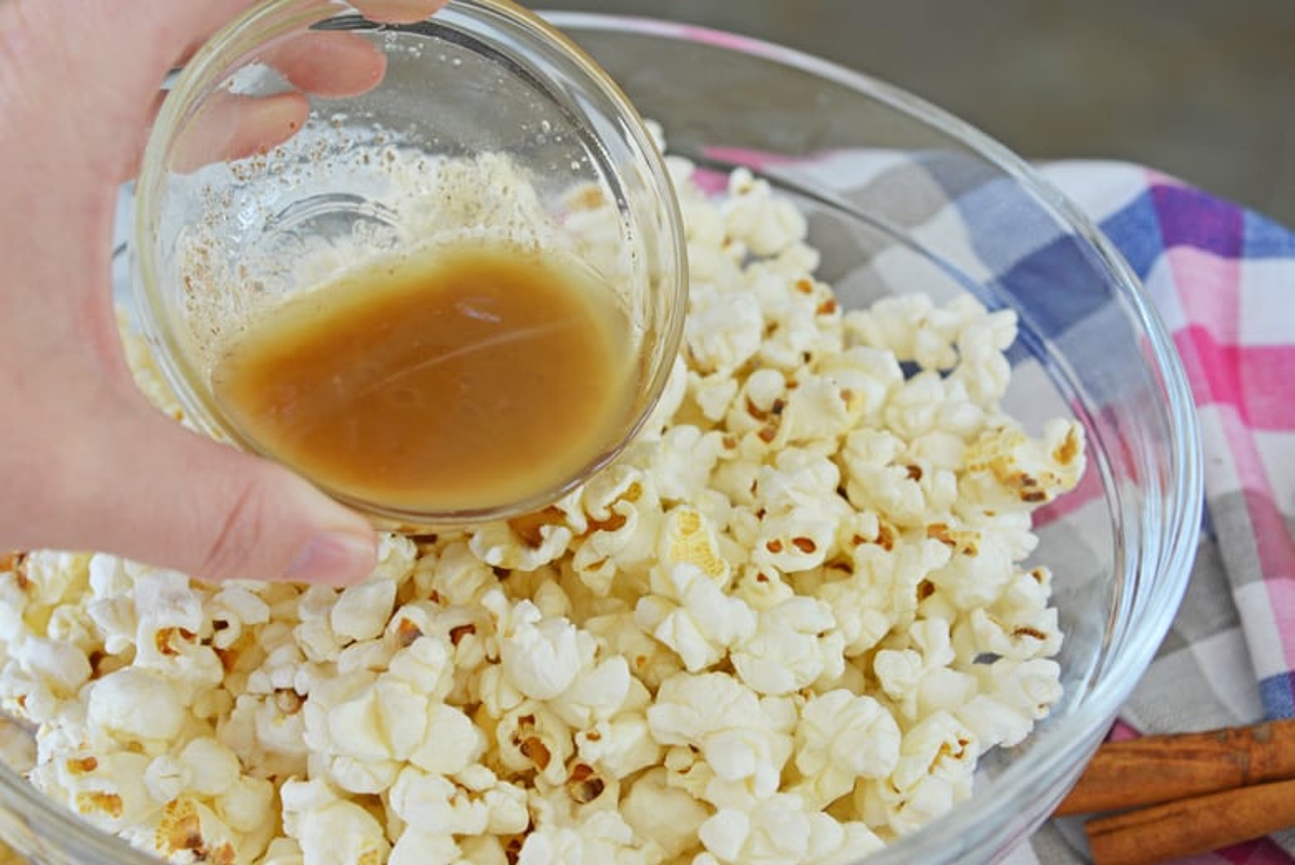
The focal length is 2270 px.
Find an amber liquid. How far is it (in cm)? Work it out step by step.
Pixel: (439, 379)
Edge pixels: (216, 395), (631, 362)
Size in the image = sqrt((631 - 216)^2 + (395 - 362)^2) = 416 px
Physical size ≈ 6.7 cm
Distance = focal length * physical size / size in the image = 2270 * 6.7 / 416 = 36.6 cm
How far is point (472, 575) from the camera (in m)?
0.370
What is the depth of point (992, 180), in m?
0.460
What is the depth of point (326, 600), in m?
0.366
